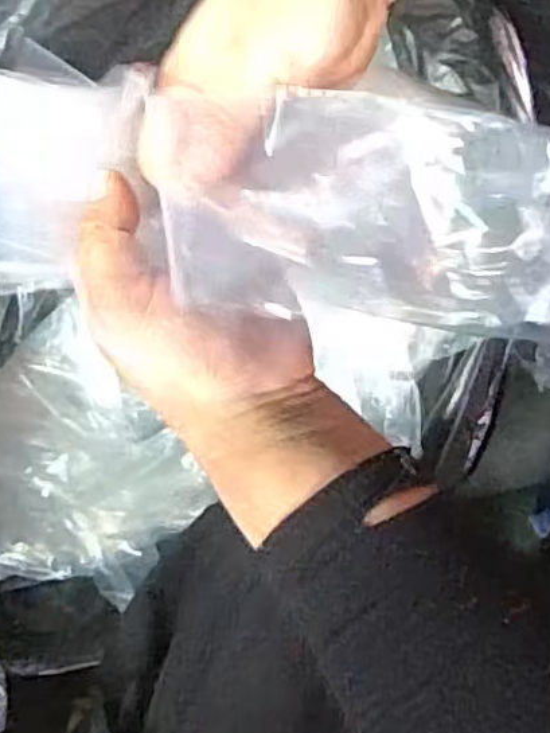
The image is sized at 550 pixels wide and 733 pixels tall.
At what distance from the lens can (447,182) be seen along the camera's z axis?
0.877 feet

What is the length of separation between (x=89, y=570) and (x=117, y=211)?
21.69 inches

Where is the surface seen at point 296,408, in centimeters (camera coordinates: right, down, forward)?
(0.8, 1.5, 30.2)

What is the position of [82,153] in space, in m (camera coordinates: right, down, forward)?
(-0.072, -0.080, 0.303)

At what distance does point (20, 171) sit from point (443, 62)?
1.276 ft

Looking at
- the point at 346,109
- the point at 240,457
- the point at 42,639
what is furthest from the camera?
the point at 42,639

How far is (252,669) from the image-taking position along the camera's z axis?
45.3 centimetres

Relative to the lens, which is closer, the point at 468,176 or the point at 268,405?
the point at 468,176

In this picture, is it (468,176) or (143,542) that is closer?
(468,176)

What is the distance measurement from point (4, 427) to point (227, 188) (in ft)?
1.766

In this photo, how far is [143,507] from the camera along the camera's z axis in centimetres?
73.9

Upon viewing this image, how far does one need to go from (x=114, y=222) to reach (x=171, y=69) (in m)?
0.063

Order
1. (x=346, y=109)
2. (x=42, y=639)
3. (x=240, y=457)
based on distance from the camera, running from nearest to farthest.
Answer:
(x=346, y=109) → (x=240, y=457) → (x=42, y=639)

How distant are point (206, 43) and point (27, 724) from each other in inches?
25.50

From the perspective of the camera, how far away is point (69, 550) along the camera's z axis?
783 millimetres

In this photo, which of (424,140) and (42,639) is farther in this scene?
(42,639)

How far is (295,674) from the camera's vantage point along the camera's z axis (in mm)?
441

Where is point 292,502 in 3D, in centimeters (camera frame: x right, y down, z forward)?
(0.6, 4.7, 28.4)

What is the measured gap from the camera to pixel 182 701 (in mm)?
468

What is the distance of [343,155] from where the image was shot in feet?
0.948

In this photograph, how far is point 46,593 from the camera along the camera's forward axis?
0.776 metres

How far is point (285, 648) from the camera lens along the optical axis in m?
0.452

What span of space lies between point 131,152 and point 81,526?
53.1 cm
